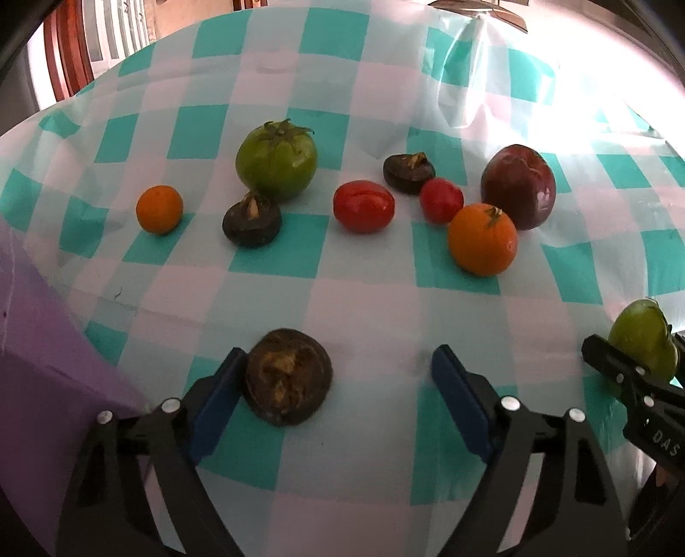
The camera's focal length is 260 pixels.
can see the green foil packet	no
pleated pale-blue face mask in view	no
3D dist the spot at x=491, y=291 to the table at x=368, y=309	7.7 centimetres
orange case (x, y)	not in this picture
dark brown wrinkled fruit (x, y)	x=287, y=376
